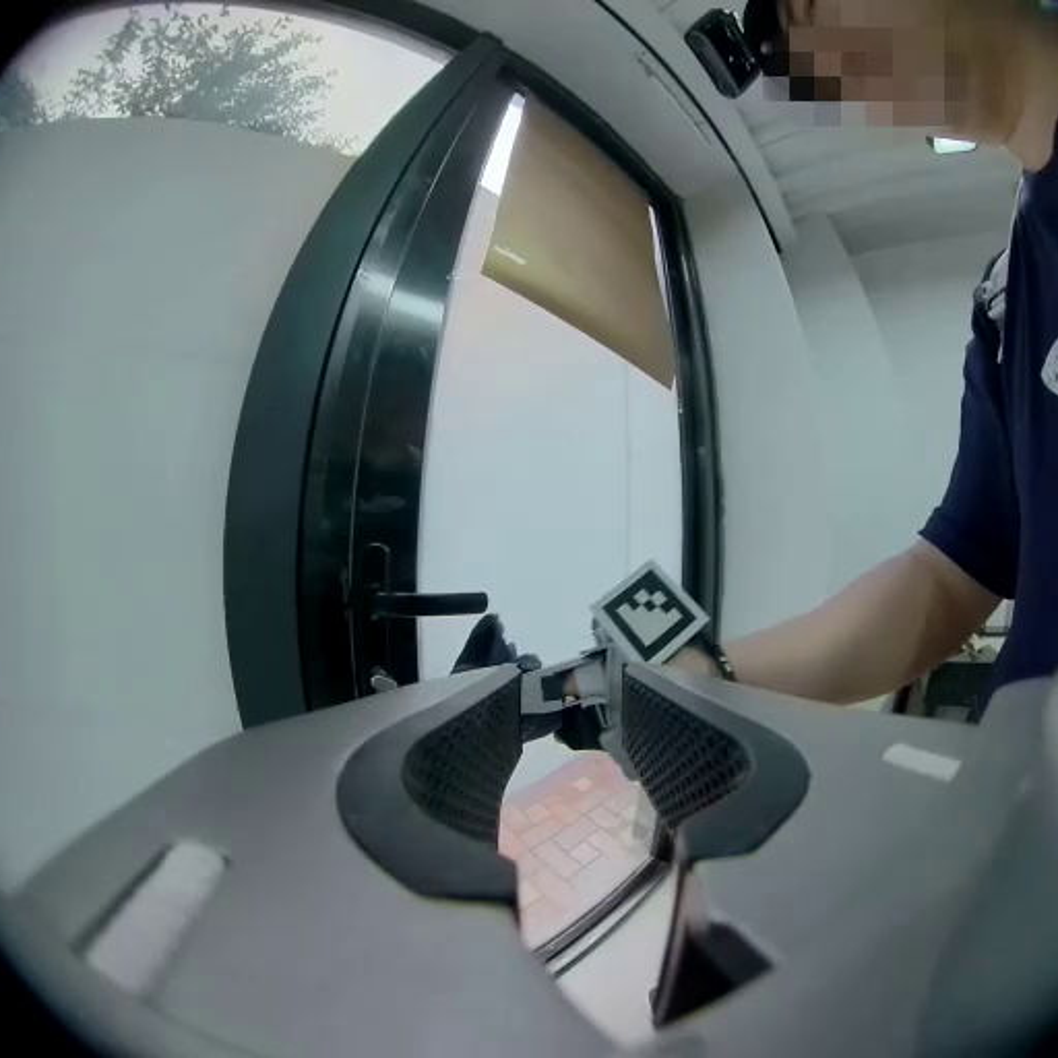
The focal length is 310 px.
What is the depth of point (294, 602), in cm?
20.7
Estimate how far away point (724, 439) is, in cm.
86.2
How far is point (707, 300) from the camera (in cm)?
85.6
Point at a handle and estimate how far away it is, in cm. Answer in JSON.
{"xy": [430, 604], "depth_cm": 29.3}
